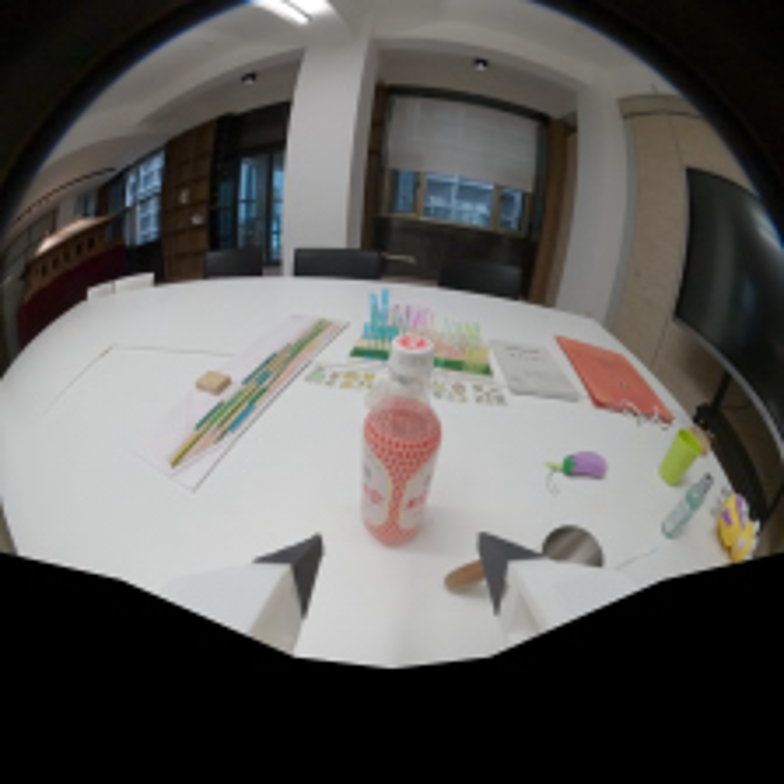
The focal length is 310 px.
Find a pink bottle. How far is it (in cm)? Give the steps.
Location: (400, 432)
Endpoints: (365, 441), (439, 441)
Size in pixels = 439 − 365 = 74 px
Physical size ≈ 5.6 cm
Distance = focal length × physical size / size in pixels = 310 × 5.6 / 74 = 23.5 cm
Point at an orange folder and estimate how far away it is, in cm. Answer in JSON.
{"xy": [610, 379], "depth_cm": 65.7}
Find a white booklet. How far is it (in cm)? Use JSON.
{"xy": [526, 369], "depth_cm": 64.9}
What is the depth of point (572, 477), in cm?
39.8
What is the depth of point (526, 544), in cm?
30.6
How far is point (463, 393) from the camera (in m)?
0.566
